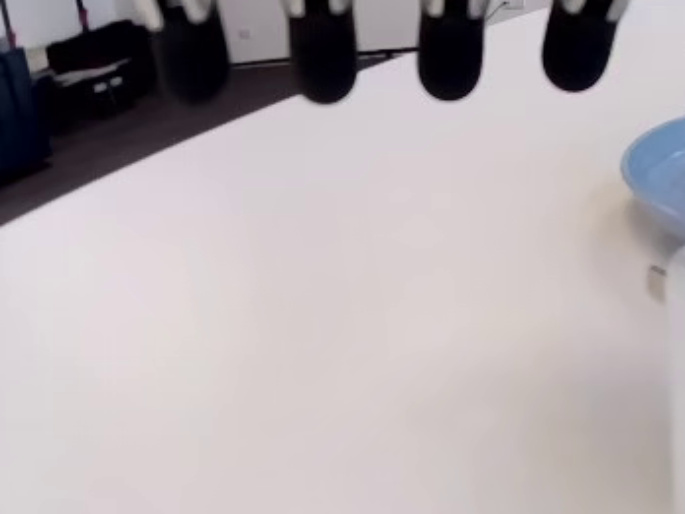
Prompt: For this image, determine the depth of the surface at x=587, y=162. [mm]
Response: About 361 millimetres

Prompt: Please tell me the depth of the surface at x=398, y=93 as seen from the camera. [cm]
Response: About 60.6 centimetres

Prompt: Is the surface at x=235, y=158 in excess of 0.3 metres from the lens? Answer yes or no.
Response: Yes

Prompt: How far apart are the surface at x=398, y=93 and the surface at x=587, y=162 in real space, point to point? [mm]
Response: About 267 millimetres

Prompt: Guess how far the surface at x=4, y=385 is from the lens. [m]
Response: About 0.286 metres

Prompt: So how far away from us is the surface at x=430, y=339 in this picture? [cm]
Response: About 24.2 centimetres

